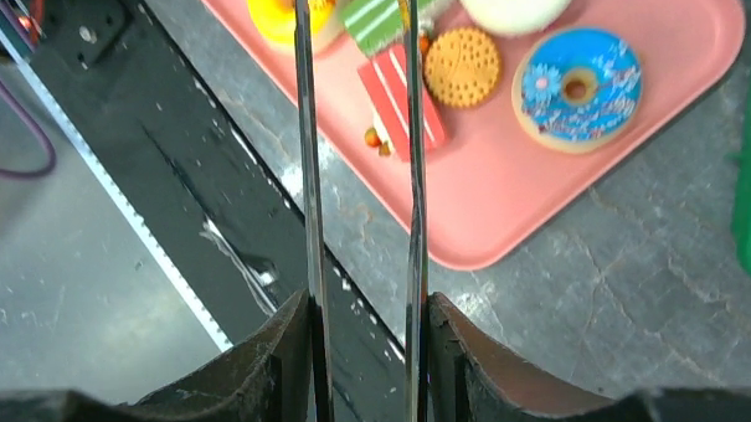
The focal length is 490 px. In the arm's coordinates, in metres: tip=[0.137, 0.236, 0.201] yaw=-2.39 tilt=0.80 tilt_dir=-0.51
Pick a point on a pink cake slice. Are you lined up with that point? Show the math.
Pink cake slice: at (384, 80)
Spot straight below the gripper: (453, 233)
Error right in the image ≈ -0.040 m
Error up in the image ≈ 0.098 m
Image right, in the arm's axes = (cos(yaw), sin(yaw)) = (cos(-2.39), sin(-2.39)) = (-0.731, -0.683)
Image up, in the arm's axes = (-sin(yaw), cos(yaw)) = (0.683, -0.731)
Move = error right × image right + error up × image up = -0.040 × (-0.731, -0.683) + 0.098 × (0.683, -0.731) = (0.096, -0.044) m
Target = tip + move = (0.137, 0.236) + (0.096, -0.044) = (0.233, 0.192) m
Length of the move = √(0.096² + (-0.044)²) = 0.106 m
Lined up (within 0.02 m)? 0.106 ≥ 0.02, so no
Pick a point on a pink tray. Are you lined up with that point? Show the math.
Pink tray: at (497, 185)
Spot straight below the gripper: (453, 233)
Error right in the image ≈ 0.028 m
Error up in the image ≈ 0.033 m
Image right, in the arm's axes = (cos(yaw), sin(yaw)) = (cos(-2.39), sin(-2.39)) = (-0.731, -0.683)
Image up, in the arm's axes = (-sin(yaw), cos(yaw)) = (0.683, -0.731)
Move = error right × image right + error up × image up = 0.028 × (-0.731, -0.683) + 0.033 × (0.683, -0.731) = (0.002, -0.043) m
Target = tip + move = (0.137, 0.236) + (0.002, -0.043) = (0.139, 0.193) m
Length of the move = √(0.002² + (-0.043)²) = 0.043 m
Lined up (within 0.02 m)? 0.043 ≥ 0.02, so no
